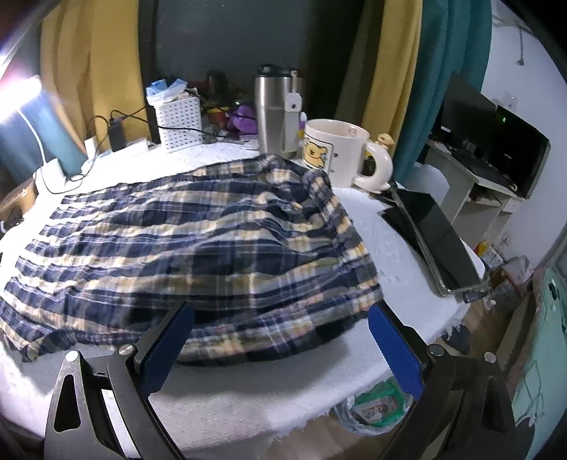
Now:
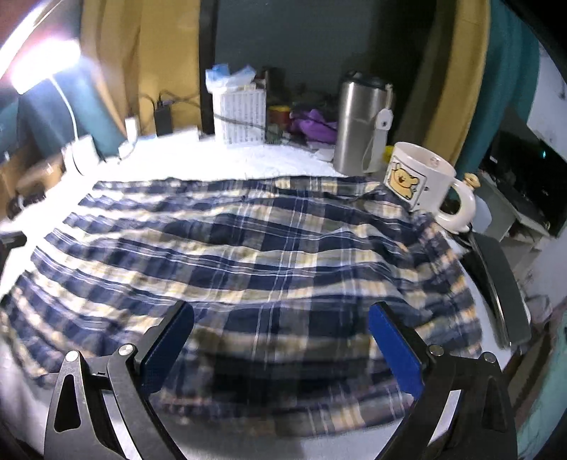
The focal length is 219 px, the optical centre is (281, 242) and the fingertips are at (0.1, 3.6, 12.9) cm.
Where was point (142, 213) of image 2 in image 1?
[98, 214]
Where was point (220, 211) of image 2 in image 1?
[150, 200]
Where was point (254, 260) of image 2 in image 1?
[172, 232]
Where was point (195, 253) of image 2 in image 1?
[132, 235]
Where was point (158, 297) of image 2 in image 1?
[107, 269]
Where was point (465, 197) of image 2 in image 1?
[379, 158]
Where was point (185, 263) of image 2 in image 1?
[125, 242]
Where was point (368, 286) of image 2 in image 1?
[243, 234]
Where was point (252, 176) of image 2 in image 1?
[181, 171]
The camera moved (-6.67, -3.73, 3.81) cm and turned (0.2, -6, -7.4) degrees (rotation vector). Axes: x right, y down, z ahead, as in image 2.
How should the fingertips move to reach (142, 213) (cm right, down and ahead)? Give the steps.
In image 1: (98, 214)
Lens distortion: too large to triangulate
Depth ≈ 22.4 cm
Right of the camera ≈ -16.8 cm
Down from the camera ≈ -3.5 cm
From the fingertips = (right, down, depth) - fingertips = (-16.8, -3.5, 22.4) - (0.1, 3.6, 12.9) = (-16.9, -7.1, 9.5) cm
Between the fingers? no
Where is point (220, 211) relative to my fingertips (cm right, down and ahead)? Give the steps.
In image 1: (150, 200)
Lens distortion: too large to triangulate
Depth ≈ 21.5 cm
Right of the camera ≈ -6.1 cm
Down from the camera ≈ -3.2 cm
From the fingertips = (right, down, depth) - fingertips = (-6.1, -3.2, 21.5) - (0.1, 3.6, 12.9) = (-6.2, -6.8, 8.6) cm
Between the fingers? no
